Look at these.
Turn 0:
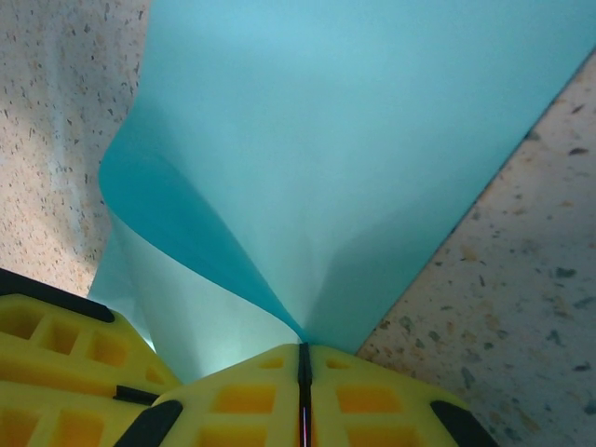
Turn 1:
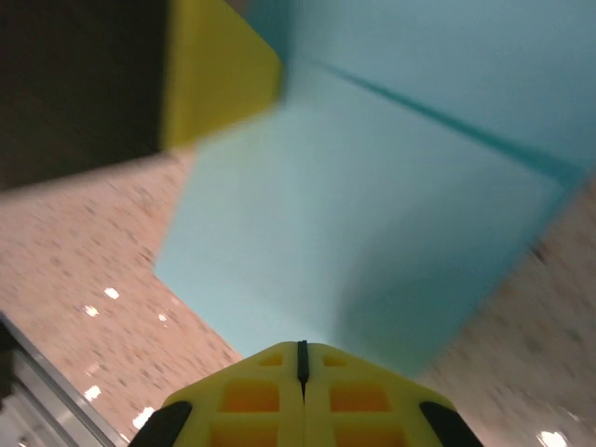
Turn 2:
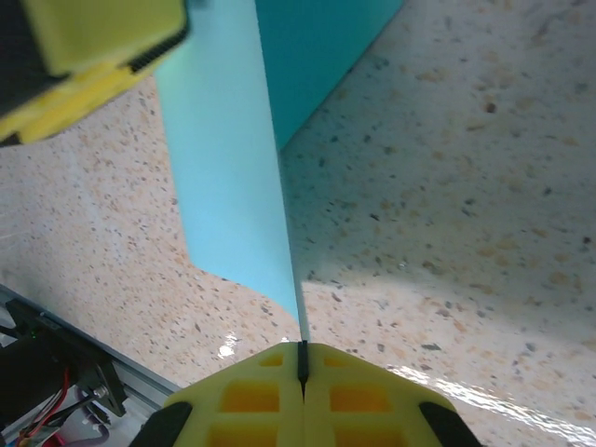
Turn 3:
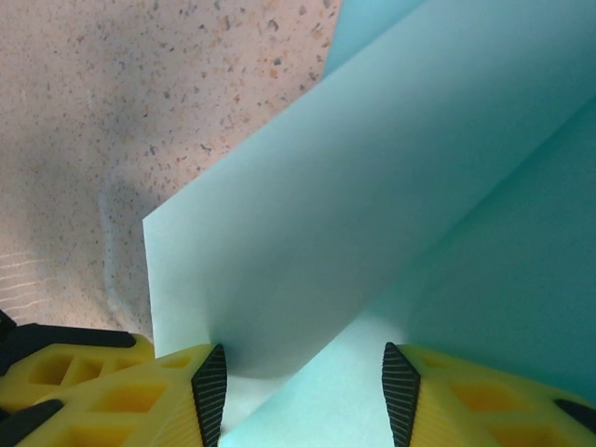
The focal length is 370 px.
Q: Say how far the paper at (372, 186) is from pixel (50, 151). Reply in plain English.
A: Going straight from the paper at (372, 186) to pixel (50, 151) covers 0.267m.
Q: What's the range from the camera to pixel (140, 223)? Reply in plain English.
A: From the lens, pixel (140, 223) is about 0.184m away.
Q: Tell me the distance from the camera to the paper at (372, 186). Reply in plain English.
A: Looking through the camera, the paper at (372, 186) is about 0.071m away.
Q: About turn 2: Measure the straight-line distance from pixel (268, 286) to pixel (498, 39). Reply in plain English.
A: A straight line from pixel (268, 286) to pixel (498, 39) would be 0.106m long.
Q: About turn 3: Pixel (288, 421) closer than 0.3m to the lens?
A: Yep.
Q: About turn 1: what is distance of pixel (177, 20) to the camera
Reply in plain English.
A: The camera sees pixel (177, 20) at a depth of 0.067m.
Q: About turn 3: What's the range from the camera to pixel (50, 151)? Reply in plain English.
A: The camera is separated from pixel (50, 151) by 0.254m.
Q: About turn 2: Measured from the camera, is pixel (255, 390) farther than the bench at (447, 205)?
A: Nope.
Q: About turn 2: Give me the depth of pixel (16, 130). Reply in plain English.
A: Along the camera's viewing axis, pixel (16, 130) is 0.087m out.
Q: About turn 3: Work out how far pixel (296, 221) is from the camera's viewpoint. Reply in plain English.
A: Seen from the camera, pixel (296, 221) lies at a depth of 0.076m.
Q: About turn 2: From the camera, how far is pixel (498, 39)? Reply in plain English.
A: In camera coordinates, pixel (498, 39) has a depth of 0.073m.
